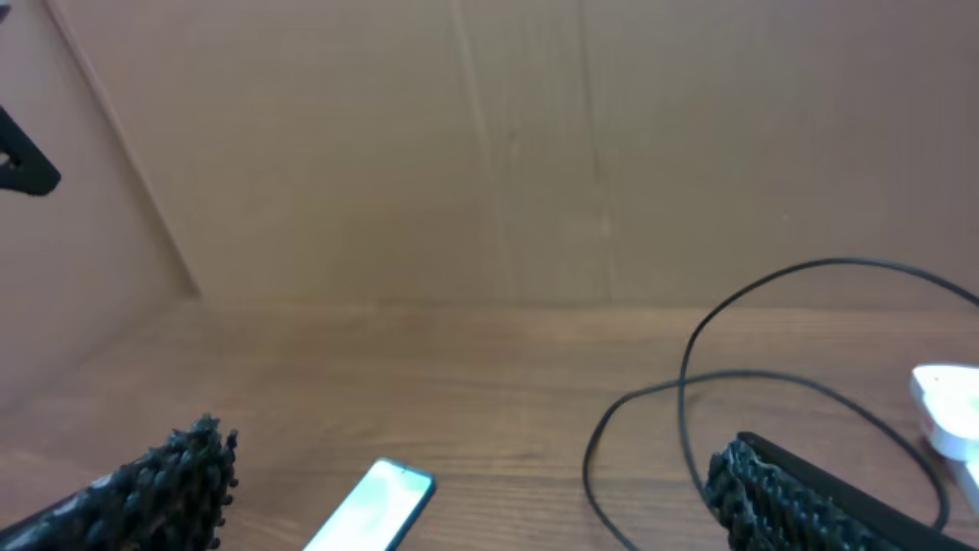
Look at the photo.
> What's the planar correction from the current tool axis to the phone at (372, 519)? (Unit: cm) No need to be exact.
10 cm to the left, 31 cm down
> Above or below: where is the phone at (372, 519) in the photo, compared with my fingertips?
below
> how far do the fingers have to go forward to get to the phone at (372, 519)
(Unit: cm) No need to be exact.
24 cm
